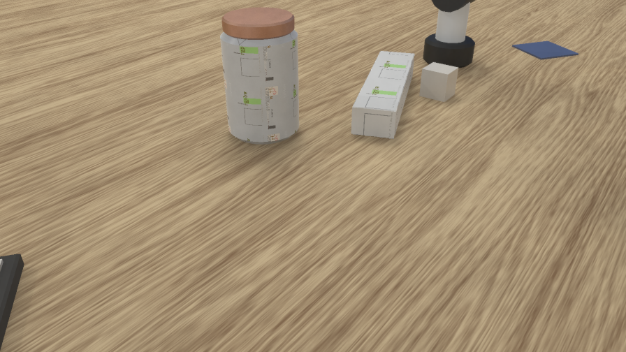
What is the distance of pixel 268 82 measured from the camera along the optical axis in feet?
1.773

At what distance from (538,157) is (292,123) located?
10.32 inches

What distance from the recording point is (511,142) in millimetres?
584

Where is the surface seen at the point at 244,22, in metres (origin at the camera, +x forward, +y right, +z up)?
(0.523, -0.068, 0.151)

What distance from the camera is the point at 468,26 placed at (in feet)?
3.249

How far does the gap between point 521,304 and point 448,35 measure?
1.654 feet

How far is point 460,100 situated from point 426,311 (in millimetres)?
387

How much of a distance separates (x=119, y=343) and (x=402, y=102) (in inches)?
17.03

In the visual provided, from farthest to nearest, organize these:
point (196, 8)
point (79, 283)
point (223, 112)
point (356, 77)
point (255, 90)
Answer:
1. point (196, 8)
2. point (356, 77)
3. point (223, 112)
4. point (255, 90)
5. point (79, 283)

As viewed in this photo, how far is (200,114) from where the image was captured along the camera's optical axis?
64.9 cm

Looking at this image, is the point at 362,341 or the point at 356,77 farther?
the point at 356,77

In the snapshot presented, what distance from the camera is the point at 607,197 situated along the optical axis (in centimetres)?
49.0

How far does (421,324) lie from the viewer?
357 mm

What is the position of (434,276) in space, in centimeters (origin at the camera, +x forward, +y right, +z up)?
(39.7, 9.1, -7.5)

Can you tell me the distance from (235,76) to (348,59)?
1.061 feet

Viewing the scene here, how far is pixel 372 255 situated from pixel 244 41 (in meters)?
0.248

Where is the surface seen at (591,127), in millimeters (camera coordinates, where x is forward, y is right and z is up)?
(617, 323, 56)

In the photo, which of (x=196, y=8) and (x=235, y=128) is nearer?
(x=235, y=128)

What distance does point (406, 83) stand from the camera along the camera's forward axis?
2.214 feet

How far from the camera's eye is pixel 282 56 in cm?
53.5

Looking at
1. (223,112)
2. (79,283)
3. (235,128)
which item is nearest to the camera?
(79,283)

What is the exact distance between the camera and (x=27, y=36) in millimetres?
936
